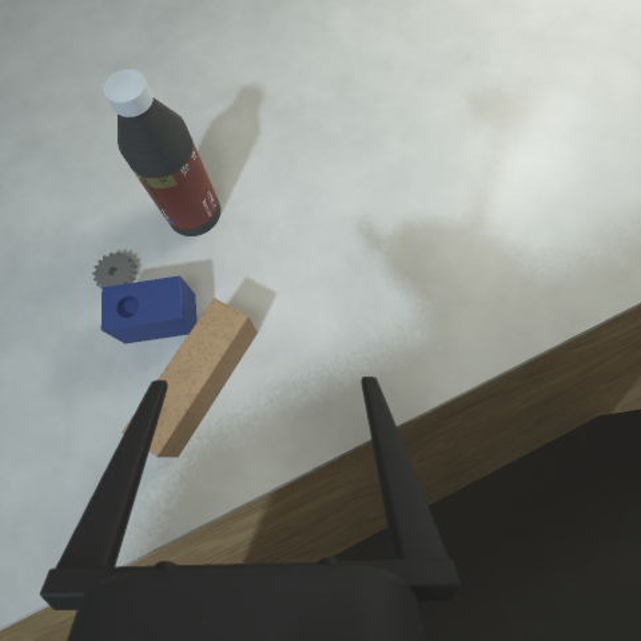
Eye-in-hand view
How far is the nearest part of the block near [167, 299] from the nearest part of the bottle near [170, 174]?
6.5 cm
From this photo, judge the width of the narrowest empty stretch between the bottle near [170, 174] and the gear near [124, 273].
5.2 cm
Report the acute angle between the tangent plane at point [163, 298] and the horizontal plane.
0 degrees
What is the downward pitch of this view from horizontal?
72 degrees
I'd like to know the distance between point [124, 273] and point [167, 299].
8.3 cm
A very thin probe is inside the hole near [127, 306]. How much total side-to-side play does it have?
2.0 cm
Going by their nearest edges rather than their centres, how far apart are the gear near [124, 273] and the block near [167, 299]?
1.4 cm
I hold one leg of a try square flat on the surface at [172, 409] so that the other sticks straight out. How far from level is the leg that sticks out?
90 degrees
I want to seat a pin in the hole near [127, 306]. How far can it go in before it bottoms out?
0.7 cm
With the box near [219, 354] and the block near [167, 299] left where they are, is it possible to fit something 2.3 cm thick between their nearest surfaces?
no
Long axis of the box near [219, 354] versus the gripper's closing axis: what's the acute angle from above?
58 degrees
